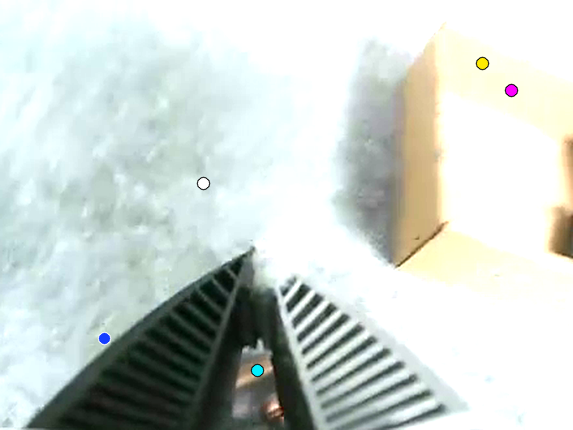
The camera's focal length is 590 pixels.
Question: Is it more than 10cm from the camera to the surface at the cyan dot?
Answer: yep

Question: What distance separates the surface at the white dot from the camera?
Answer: 30.5cm

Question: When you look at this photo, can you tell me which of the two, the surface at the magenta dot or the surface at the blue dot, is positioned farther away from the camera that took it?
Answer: the surface at the magenta dot

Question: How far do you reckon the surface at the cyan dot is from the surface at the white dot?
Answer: 10.1cm

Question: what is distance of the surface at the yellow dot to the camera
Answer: 37.5cm

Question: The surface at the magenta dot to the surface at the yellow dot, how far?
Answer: 3.3cm

